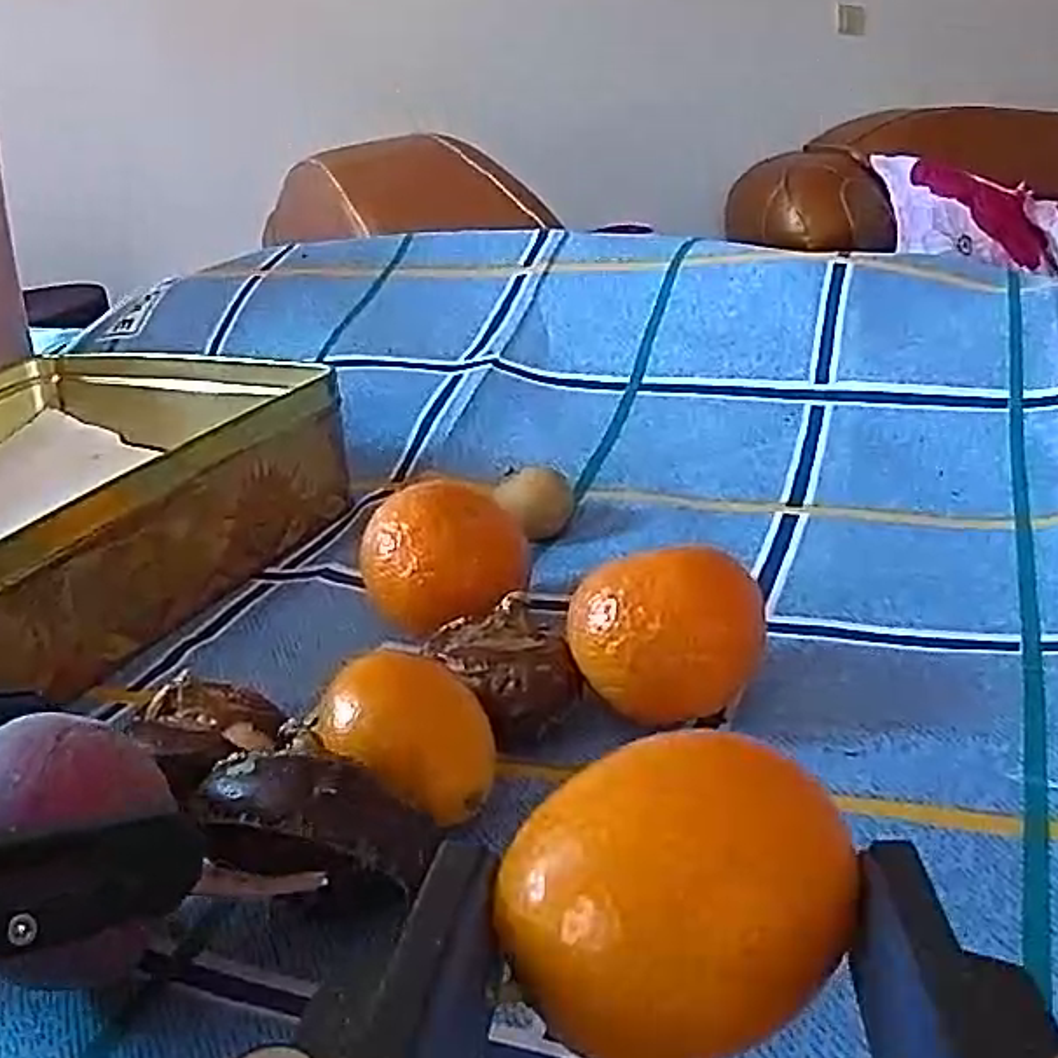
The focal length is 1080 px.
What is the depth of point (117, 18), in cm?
200.9
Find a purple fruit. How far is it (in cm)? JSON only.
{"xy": [41, 765], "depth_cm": 15.3}
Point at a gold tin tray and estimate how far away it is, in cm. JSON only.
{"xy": [49, 608], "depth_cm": 25.8}
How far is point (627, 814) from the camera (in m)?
0.105
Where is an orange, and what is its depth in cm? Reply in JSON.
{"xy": [680, 899], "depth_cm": 9.9}
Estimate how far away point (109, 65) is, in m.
2.055
